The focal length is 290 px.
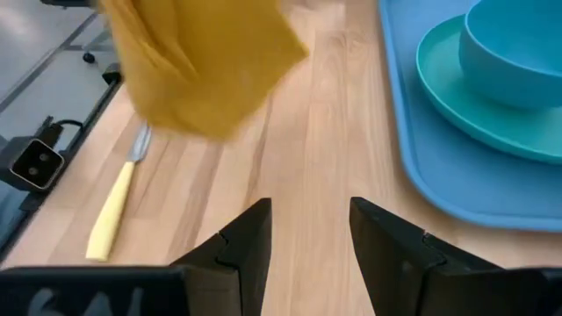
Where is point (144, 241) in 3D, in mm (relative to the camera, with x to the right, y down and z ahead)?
(-132, 78, 270)

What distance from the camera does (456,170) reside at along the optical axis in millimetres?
282

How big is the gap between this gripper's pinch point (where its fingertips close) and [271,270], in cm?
15.7

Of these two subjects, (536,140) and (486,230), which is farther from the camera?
(536,140)

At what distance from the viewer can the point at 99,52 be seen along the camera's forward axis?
201.3cm

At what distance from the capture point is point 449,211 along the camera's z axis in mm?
241

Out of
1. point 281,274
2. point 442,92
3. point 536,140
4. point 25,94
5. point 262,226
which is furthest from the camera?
point 25,94

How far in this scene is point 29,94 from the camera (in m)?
1.801

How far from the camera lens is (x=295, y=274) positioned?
0.792ft

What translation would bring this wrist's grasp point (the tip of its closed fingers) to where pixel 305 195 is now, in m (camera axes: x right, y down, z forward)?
(0.012, 0.017, 0.175)

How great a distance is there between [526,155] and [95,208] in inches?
16.73

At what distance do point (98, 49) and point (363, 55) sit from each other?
227.5cm

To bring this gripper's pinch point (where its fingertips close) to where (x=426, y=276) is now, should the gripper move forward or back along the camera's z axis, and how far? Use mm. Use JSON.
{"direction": "back", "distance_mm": 50}

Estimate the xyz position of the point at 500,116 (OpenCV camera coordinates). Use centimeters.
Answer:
(23.9, -4.8, 30.9)

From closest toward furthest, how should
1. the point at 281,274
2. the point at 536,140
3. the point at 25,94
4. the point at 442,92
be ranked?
1. the point at 281,274
2. the point at 536,140
3. the point at 442,92
4. the point at 25,94

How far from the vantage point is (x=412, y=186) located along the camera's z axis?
10.98 inches

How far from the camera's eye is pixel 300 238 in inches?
10.20

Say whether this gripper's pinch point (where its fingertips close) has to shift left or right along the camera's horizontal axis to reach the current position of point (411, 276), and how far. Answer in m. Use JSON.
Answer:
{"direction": "right", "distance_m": 0.019}

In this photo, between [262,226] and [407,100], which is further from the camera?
[407,100]

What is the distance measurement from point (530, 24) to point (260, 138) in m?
0.326

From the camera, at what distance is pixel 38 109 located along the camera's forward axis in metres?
1.705

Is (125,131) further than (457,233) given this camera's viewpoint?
Yes

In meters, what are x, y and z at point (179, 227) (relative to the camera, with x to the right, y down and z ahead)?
(-0.100, 0.066, 0.276)

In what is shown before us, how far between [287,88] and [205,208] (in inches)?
7.50

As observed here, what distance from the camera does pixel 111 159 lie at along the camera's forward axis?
0.333 m

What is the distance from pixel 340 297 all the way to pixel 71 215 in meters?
0.279

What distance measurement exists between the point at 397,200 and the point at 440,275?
232 mm
